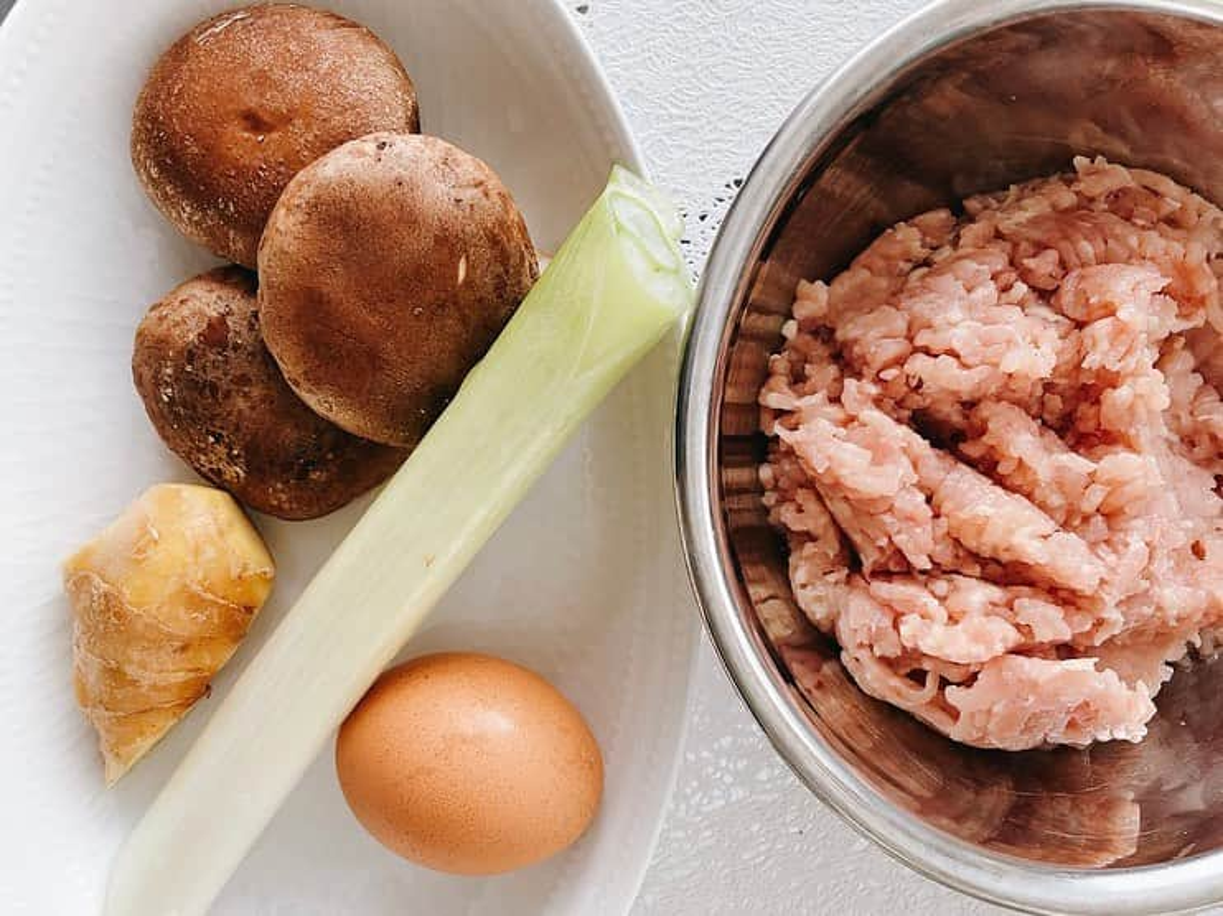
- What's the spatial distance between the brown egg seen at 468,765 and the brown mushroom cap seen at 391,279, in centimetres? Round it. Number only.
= 10
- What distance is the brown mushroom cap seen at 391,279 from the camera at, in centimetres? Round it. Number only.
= 40
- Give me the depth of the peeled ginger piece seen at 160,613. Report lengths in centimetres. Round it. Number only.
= 42
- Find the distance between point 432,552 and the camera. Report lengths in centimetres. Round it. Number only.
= 42
